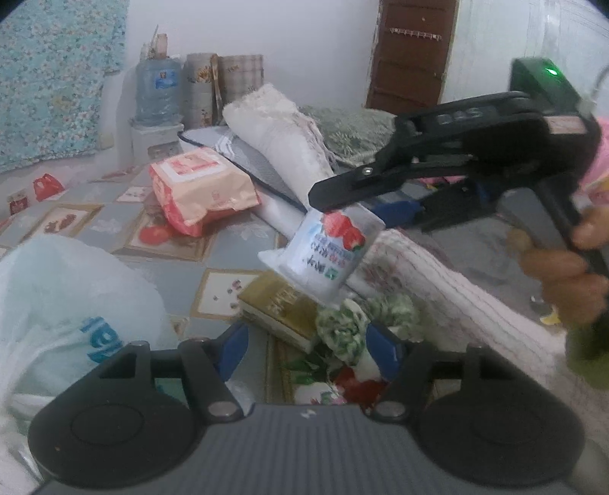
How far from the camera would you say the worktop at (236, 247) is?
Around 12.9 inches

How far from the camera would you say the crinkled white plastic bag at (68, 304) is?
Around 4.4 inches

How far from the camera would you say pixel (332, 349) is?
Around 8.1 inches

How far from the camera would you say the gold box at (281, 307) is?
Around 8.8 inches

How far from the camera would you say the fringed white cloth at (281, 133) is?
Around 16.1 inches

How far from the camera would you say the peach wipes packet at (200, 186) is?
Around 12.9 inches

